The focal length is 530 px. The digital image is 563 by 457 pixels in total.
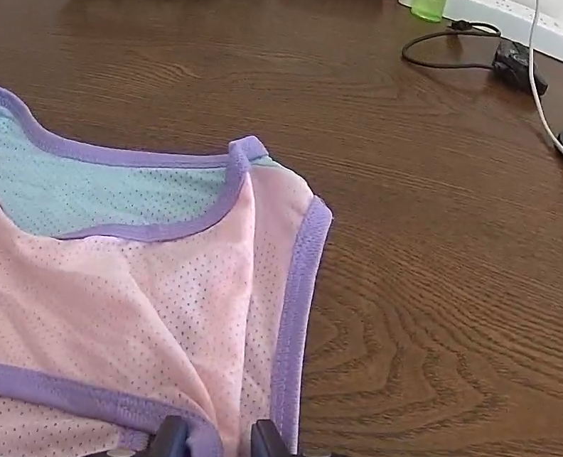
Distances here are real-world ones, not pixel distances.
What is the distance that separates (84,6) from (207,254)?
323 millimetres

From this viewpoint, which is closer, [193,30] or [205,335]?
[205,335]

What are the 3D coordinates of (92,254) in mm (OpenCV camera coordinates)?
(-75, 9, 203)

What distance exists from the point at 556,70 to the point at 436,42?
14.5cm

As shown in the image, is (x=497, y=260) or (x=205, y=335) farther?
(x=497, y=260)

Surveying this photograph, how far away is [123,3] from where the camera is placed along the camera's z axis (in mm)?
425

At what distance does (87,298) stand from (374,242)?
5.11 inches

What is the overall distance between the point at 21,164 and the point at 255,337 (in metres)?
0.154

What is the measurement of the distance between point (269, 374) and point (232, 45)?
0.274 metres

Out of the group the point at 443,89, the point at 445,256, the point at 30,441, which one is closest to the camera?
the point at 30,441

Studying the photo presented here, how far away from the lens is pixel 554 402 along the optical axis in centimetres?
19.5

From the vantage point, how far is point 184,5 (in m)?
0.431

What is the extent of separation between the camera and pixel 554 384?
0.202 meters

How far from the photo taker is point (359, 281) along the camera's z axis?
8.89 inches

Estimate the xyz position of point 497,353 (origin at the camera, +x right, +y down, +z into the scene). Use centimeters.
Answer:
(9.3, 5.0, 20.9)

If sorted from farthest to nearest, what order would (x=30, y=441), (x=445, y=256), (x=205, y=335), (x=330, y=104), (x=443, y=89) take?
(x=443, y=89), (x=330, y=104), (x=445, y=256), (x=205, y=335), (x=30, y=441)

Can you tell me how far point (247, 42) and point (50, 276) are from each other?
0.838 ft

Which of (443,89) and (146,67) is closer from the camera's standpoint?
(146,67)

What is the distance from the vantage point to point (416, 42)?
17.28 inches

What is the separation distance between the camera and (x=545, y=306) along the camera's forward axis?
9.23 inches

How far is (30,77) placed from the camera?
0.318m

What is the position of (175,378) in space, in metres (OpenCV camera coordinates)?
(-0.035, 0.049, 0.168)

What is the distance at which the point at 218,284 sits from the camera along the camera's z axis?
0.202m
